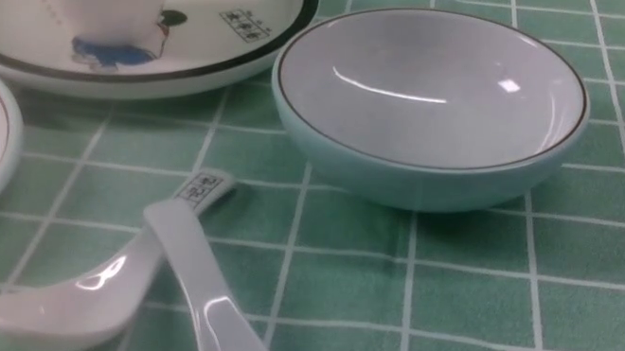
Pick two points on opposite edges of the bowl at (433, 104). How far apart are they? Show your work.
True span ~ 12.3 cm
Opposite edges: (277, 110), (588, 110)
Apparent span = 588 - 277 = 311 px
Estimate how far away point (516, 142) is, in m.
0.388
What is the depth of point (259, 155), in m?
0.379
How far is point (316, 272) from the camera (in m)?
0.326
